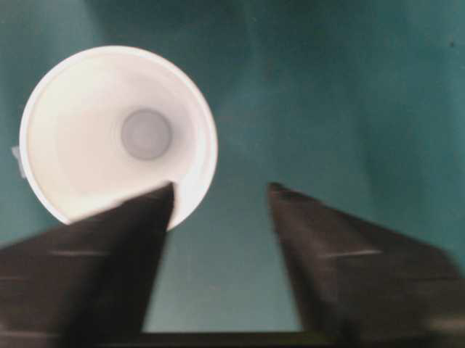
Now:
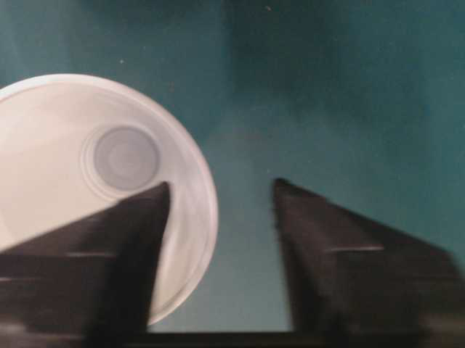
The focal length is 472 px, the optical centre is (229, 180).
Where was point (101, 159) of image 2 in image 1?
[127, 136]
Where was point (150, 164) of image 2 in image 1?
[164, 140]
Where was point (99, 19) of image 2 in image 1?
[131, 28]
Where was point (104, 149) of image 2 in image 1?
[129, 127]
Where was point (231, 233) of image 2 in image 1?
[226, 199]
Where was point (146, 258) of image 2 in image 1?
on the gripper
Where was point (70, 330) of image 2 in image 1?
on the gripper
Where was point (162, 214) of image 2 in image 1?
on the gripper
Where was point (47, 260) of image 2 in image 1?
on the gripper
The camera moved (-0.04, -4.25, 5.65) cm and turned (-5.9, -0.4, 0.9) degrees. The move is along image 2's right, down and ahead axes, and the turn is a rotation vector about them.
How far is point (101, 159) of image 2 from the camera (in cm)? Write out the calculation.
Same point in image 1: (127, 136)
Lens distortion: small
Without the rotation = (127, 136) rotated by (5.9, 0.4, -0.9) degrees = (128, 88)
Disparity in y = 88 - 159 = -71 px
Pixels from centre = 88 - 180 = -92 px
Depth = (focal length * move down - pixels from centre * move ahead) / disparity = (472 * (-4.25) - (-92) * 5.65) / (-71) = (-2006 - (-519.8)) / (-71) = -1486.2 / (-71) = 20.9 cm
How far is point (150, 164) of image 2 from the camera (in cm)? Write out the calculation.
Same point in image 1: (164, 140)
Lens distortion: small
Without the rotation = (164, 140) rotated by (5.9, 0.4, -0.9) degrees = (165, 92)
Disparity in y = 92 - 164 = -72 px
Pixels from centre = 92 - 180 = -88 px
Depth = (focal length * move down - pixels from centre * move ahead) / disparity = (472 * (-4.25) - (-88) * 5.65) / (-72) = (-2006 - (-497.2)) / (-72) = -1508.8 / (-72) = 21.0 cm
